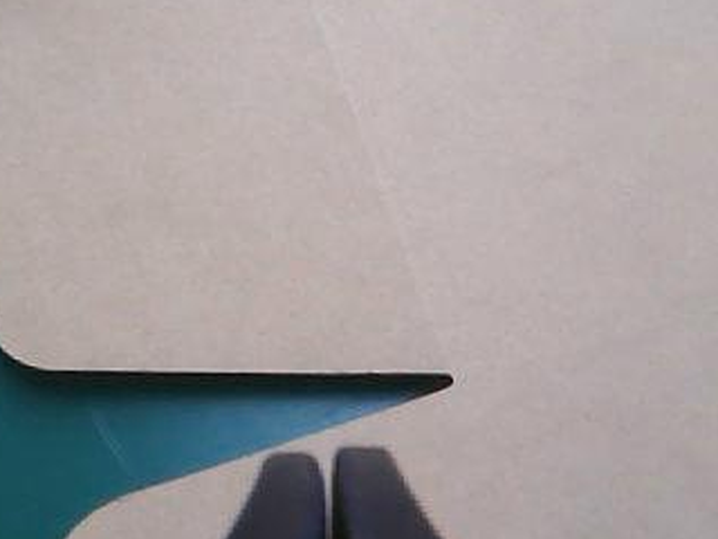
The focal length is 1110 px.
Please report the distance between the lens and the surface at 167,448.
a: 11.3 centimeters
b: 24.5 centimeters
=> b
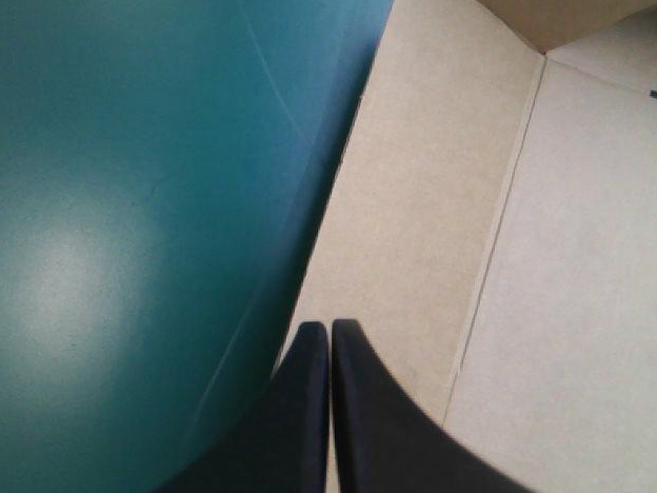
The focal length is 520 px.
Please report the distance between the lens and the surface at 73,68.
a: 40.1 centimeters
b: 22.0 centimeters
=> b
